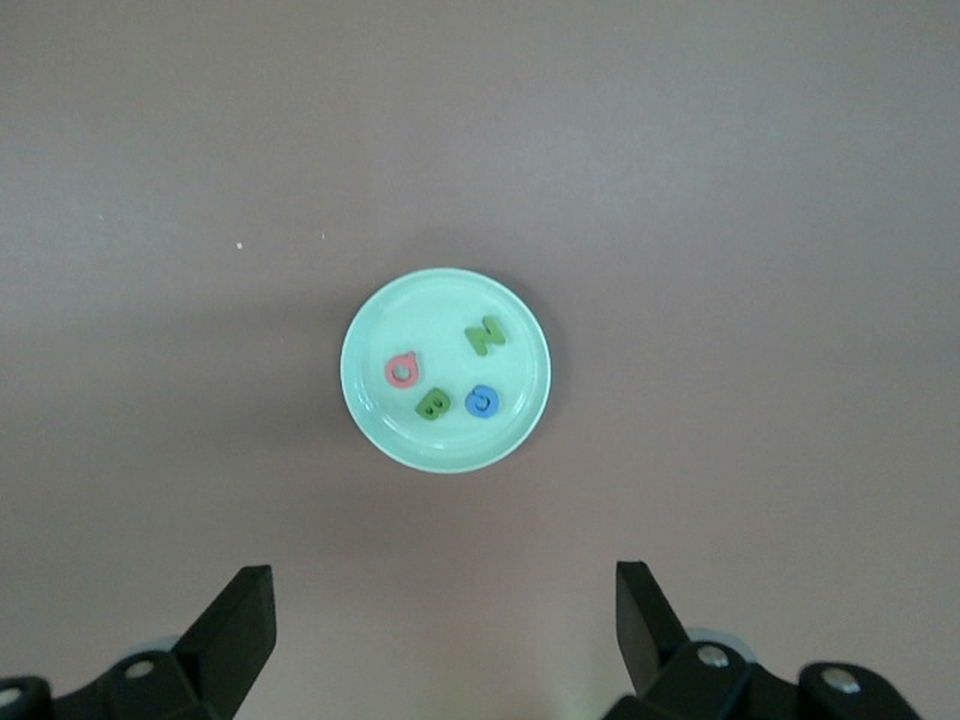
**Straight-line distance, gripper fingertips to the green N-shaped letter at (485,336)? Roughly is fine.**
The green N-shaped letter at (485,336) is 40 cm away.

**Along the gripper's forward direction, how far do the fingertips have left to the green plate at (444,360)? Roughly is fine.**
41 cm forward.

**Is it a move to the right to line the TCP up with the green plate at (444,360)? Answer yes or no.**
no

